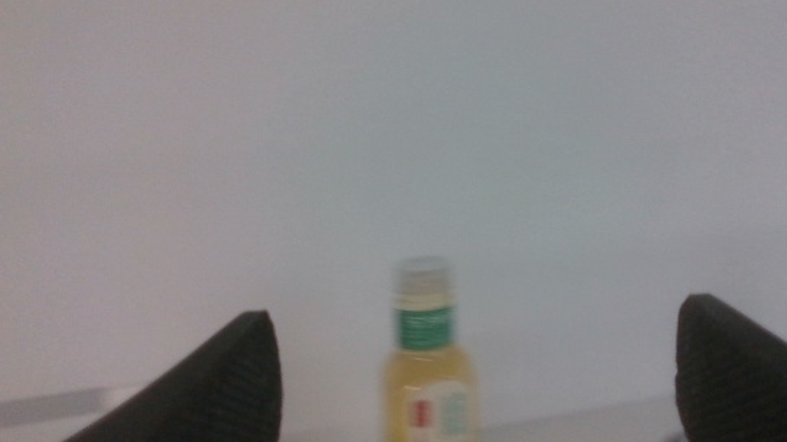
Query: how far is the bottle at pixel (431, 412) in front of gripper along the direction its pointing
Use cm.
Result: 25.9 cm.
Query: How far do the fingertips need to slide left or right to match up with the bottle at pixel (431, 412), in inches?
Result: Left by 1.0 in.
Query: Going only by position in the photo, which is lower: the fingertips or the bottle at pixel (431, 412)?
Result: The bottle at pixel (431, 412).
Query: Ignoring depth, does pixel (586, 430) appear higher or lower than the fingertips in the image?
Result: Lower.
